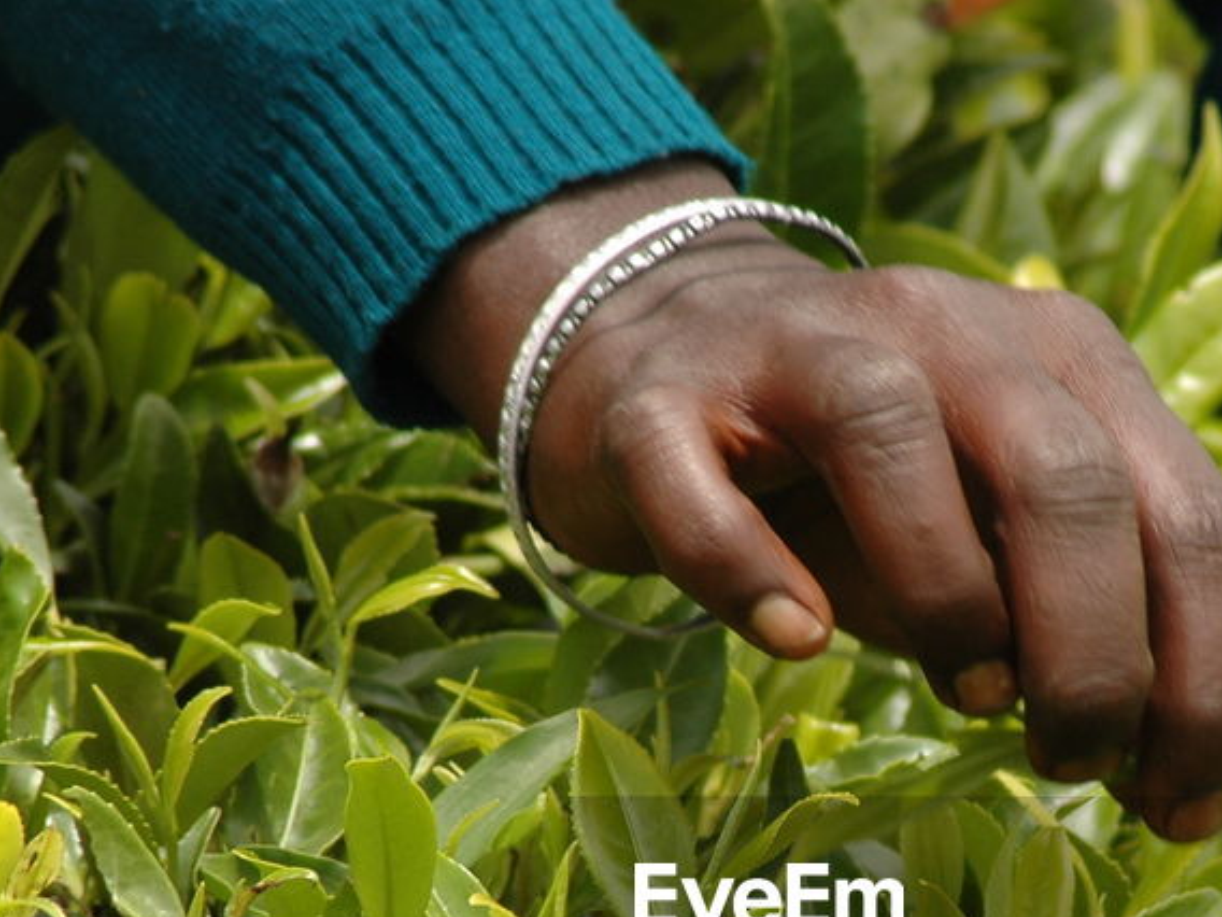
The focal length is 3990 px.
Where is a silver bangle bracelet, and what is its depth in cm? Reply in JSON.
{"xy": [577, 315], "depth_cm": 61.6}
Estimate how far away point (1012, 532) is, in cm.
58.6
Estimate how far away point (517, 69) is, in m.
0.639
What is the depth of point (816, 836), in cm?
62.1
